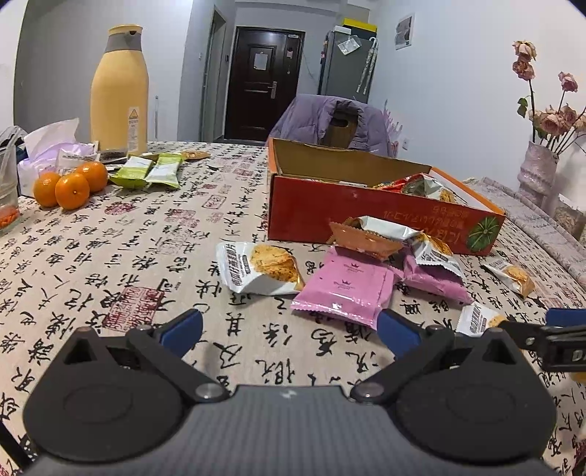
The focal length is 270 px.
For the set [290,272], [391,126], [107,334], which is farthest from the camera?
[391,126]

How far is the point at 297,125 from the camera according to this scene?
118.2 centimetres

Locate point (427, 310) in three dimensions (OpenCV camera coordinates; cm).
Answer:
(12.4, 6.0, 22.0)

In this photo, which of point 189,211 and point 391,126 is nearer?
point 189,211

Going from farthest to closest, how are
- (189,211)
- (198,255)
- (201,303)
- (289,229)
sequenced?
(189,211) > (289,229) > (198,255) > (201,303)

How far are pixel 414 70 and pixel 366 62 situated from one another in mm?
1123

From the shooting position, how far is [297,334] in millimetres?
183

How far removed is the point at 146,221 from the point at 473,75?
160.0 cm

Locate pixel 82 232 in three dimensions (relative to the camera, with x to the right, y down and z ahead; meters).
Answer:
(-0.235, -0.013, 0.245)

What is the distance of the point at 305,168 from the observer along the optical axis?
47.5 centimetres

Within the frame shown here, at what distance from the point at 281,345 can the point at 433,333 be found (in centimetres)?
10.9

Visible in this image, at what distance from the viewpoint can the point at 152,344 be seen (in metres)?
0.077

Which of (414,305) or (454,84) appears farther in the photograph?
(454,84)

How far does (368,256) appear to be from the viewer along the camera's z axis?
0.246 m

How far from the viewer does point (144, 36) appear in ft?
6.109

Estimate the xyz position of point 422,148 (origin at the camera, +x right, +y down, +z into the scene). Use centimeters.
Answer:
(89.7, -64.7, 162.2)

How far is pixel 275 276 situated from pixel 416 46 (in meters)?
2.307

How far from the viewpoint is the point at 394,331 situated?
11.5cm

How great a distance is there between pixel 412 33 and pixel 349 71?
1093 mm

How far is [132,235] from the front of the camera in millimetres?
258

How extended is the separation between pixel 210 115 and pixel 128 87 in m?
3.678

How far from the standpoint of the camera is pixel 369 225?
0.818 feet

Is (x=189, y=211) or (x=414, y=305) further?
(x=189, y=211)
